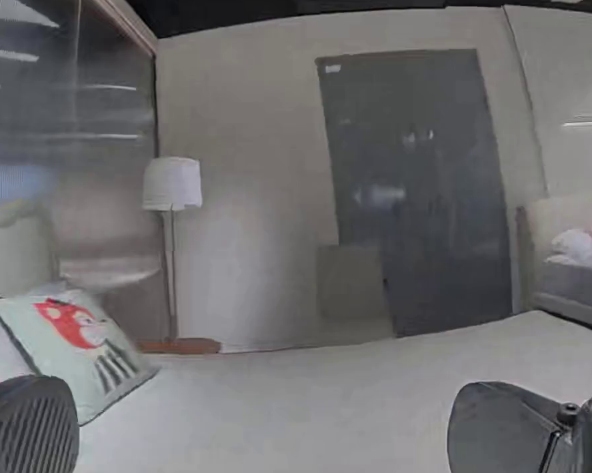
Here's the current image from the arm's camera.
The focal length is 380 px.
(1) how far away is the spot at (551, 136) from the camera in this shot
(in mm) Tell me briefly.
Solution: The spot at (551, 136) sits 2834mm from the camera.
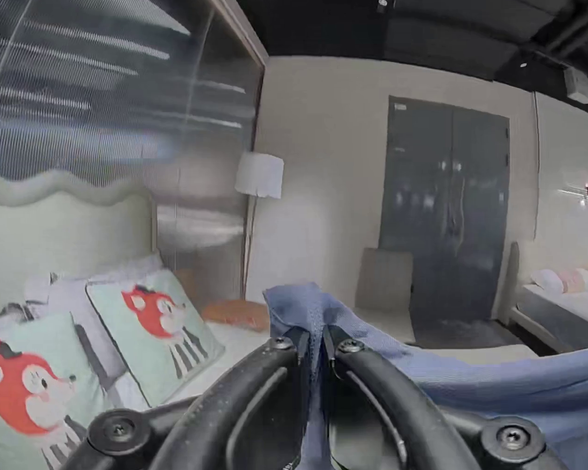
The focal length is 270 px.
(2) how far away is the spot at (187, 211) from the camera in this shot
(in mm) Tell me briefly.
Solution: The spot at (187, 211) sits 1712mm from the camera.
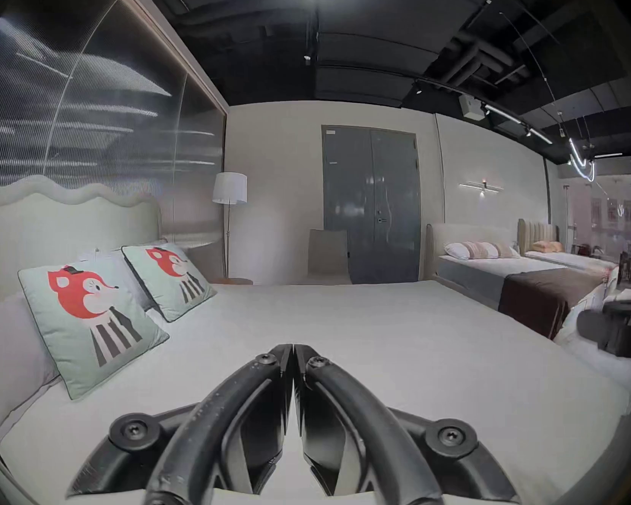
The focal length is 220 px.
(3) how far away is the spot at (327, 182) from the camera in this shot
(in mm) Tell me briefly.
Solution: The spot at (327, 182) sits 2825mm from the camera.
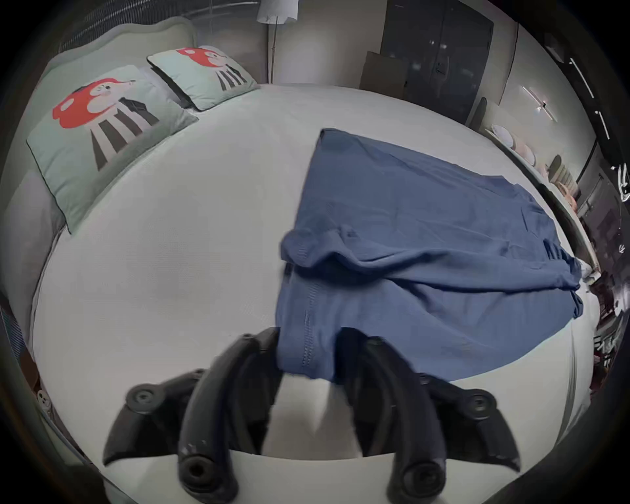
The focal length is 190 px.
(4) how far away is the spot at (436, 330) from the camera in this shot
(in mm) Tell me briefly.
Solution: The spot at (436, 330) sits 132mm from the camera.
